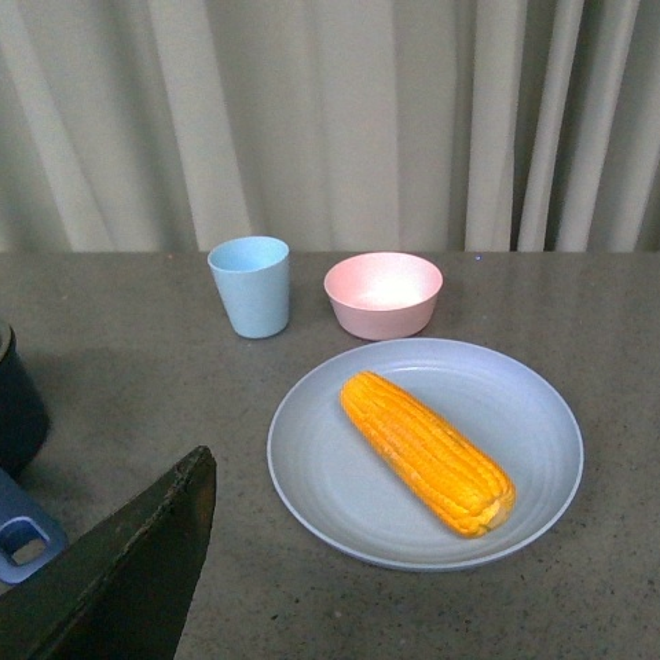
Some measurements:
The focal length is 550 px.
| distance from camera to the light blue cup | 0.492 metres |
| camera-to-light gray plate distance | 0.392 metres |
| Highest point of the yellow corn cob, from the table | 0.050 metres |
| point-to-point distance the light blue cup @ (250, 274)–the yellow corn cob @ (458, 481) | 0.272 metres |
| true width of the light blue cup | 0.064 metres |
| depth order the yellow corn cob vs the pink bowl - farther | the pink bowl |
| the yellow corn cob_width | 0.048 metres |
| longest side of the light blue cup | 0.101 metres |
